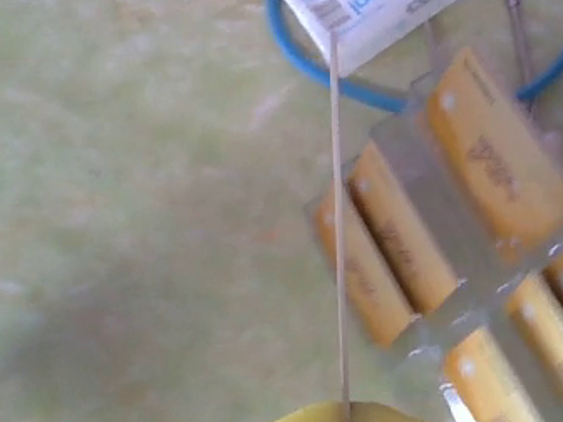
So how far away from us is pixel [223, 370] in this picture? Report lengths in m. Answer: 0.380
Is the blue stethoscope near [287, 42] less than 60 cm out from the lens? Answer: yes
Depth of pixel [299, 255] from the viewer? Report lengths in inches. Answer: 15.4
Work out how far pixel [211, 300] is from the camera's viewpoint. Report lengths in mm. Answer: 396
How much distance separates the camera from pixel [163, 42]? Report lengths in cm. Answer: 47.0
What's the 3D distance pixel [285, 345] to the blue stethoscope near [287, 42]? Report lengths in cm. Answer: 19.7
